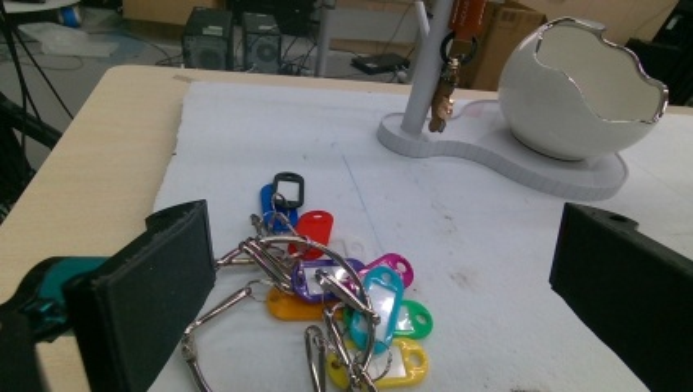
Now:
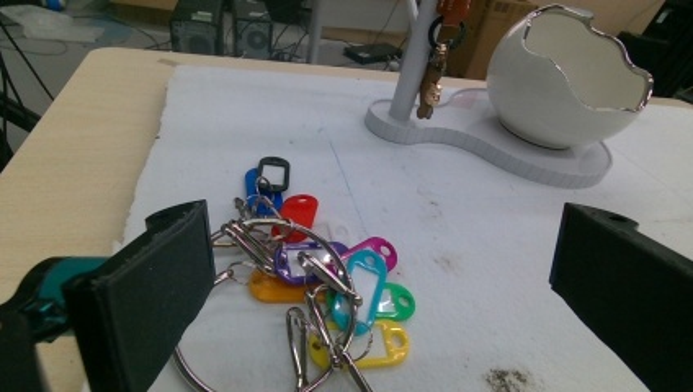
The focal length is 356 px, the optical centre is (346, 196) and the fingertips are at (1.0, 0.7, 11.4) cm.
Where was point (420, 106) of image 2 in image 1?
[432, 120]
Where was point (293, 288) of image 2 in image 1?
[311, 306]
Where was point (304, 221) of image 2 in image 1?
[320, 237]
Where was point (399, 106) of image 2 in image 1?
[411, 120]
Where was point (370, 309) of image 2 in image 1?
[388, 327]
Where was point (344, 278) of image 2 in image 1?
[362, 296]
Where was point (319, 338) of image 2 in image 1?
[338, 358]
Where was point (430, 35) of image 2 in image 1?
[442, 50]
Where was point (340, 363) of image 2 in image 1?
[360, 383]
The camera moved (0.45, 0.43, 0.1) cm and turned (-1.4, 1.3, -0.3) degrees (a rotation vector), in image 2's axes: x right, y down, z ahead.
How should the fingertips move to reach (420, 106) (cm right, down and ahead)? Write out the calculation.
Same point in image 1: (432, 120)
Lens distortion: small
Corrected for the turn = (432, 120) rotated by (1.4, -1.3, 0.3) degrees = (424, 112)
Parallax in y = 112 - 106 = 6 px, too small to triangulate
Depth ≈ 31.0 cm
Right of the camera = (x - centre x) * depth / focal length = (420 - 346) * 31.0 / 356 = 6.4 cm
Down from the camera = (y - centre y) * depth / focal length = (106 - 196) * 31.0 / 356 = -7.8 cm
From the fingertips = (right, down, depth) - fingertips = (6.4, -7.8, 31.0) - (1.0, 0.7, 11.4) = (5.4, -8.5, 19.6) cm
Between the fingers? no
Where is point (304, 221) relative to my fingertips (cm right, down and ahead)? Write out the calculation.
Same point in image 1: (320, 237)
Lens distortion: small
Corrected for the turn = (320, 237) rotated by (1.4, -1.3, 0.3) degrees = (312, 228)
Parallax in x = 312 - 304 = 8 px, too small to triangulate
Depth ≈ 21.2 cm
Right of the camera = (x - centre x) * depth / focal length = (304 - 346) * 21.2 / 356 = -2.5 cm
Down from the camera = (y - centre y) * depth / focal length = (221 - 196) * 21.2 / 356 = 1.5 cm
From the fingertips = (right, down, depth) - fingertips = (-2.5, 1.5, 21.2) - (1.0, 0.7, 11.4) = (-3.5, 0.8, 9.8) cm
Between the fingers? no
